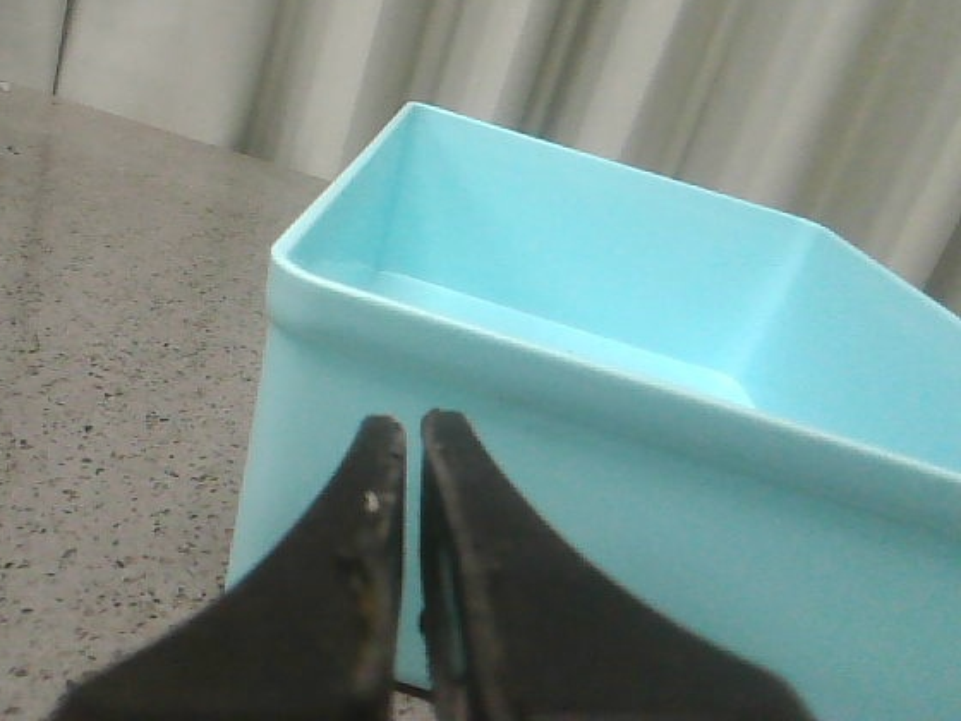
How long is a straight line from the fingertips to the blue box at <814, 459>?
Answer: About 103mm
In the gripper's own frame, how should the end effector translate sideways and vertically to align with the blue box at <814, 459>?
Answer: 84mm to the right, 26mm down
